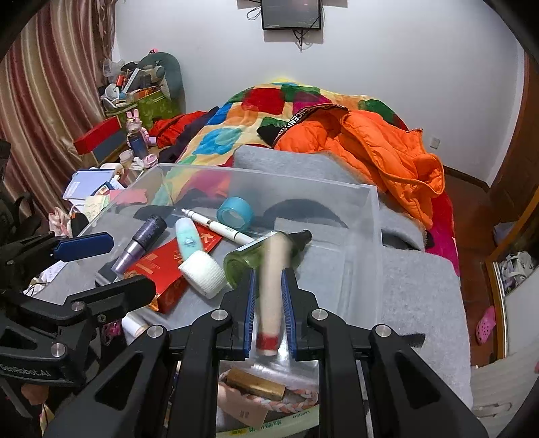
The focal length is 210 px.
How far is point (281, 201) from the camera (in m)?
0.212
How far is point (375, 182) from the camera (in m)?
0.325
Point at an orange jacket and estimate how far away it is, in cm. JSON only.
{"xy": [390, 155], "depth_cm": 30.9}
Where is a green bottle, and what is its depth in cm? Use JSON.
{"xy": [248, 256], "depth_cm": 14.2}
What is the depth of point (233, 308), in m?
0.084
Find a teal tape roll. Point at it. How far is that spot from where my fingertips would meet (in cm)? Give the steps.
Where the fingertips would meet: pixel (267, 281), depth ≈ 12.9 cm
Teal tape roll: pixel (234, 213), depth ≈ 22.4 cm
Forward = object depth - fingertip depth = 22.4 - 12.9 = 9.5 cm
Right of the fingertips ≈ -3.4 cm
Down from the fingertips ≈ -4.7 cm
Distance = sqrt(forward^2 + right^2 + down^2) = sqrt(9.5^2 + (-3.4)^2 + (-4.7)^2) = 11.1 cm
